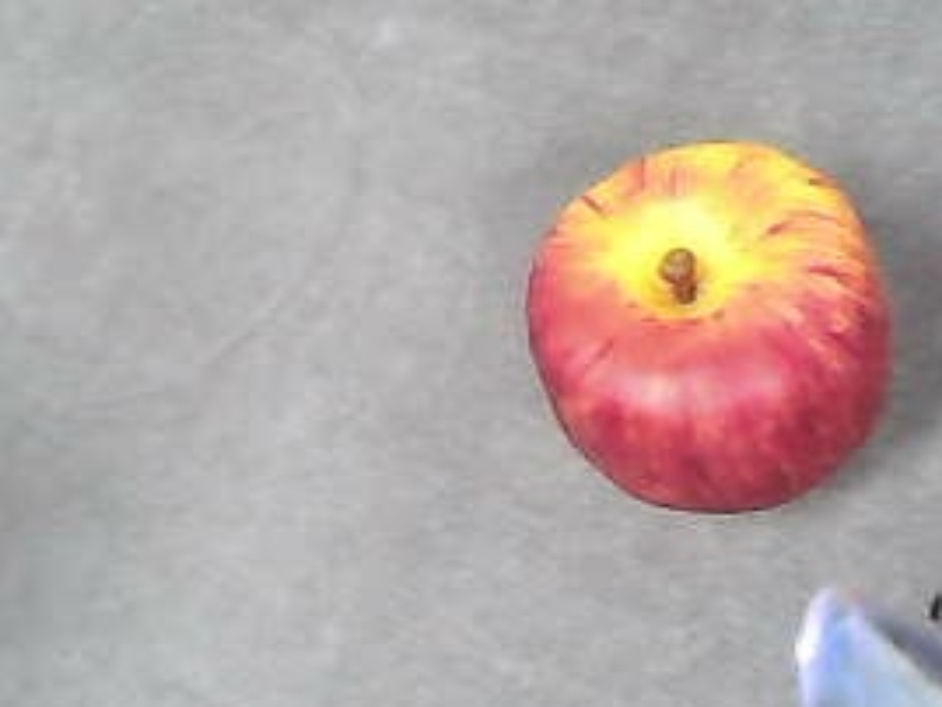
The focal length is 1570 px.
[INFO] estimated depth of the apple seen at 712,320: 11.7 in
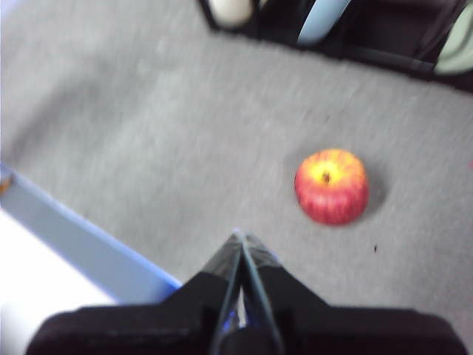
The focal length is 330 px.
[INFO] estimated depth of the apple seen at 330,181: 12.2 in
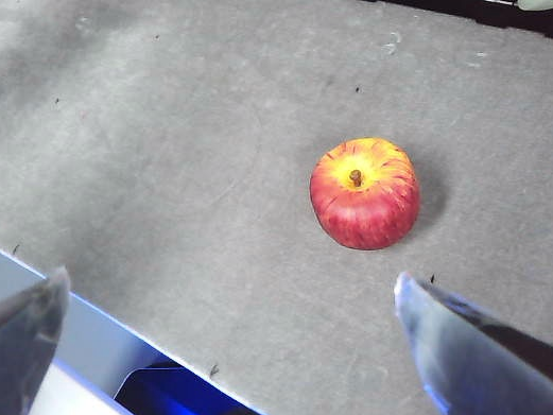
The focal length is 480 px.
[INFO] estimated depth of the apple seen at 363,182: 11.9 in
